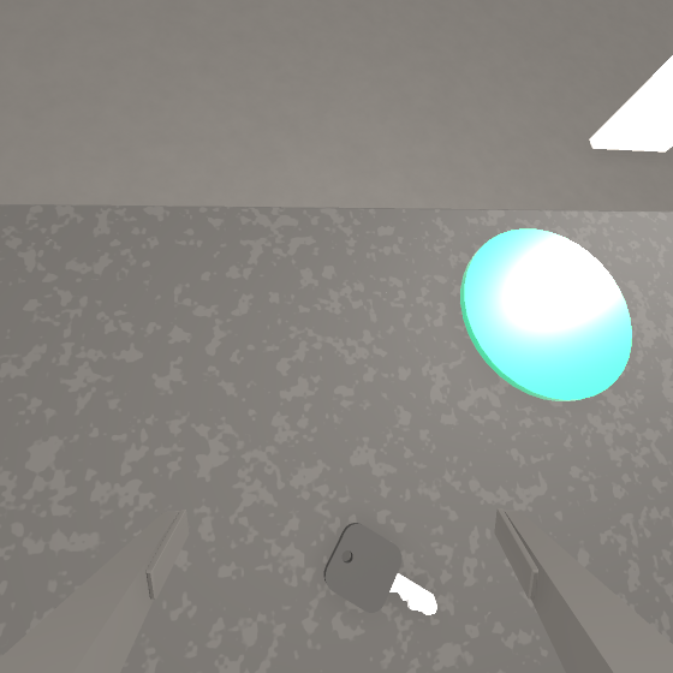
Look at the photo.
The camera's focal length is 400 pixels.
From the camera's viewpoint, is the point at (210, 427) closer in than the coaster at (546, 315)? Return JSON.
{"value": true}
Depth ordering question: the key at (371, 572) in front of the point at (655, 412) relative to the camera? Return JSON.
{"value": true}
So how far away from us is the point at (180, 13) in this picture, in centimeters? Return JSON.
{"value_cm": 123.3}
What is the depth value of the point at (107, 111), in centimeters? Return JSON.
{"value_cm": 108.0}
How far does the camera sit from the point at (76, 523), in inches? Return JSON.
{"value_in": 5.3}
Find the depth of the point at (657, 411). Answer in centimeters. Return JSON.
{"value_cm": 19.0}
